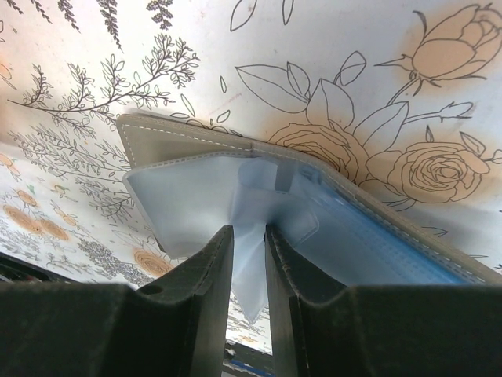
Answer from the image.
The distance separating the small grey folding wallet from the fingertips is 3 centimetres.
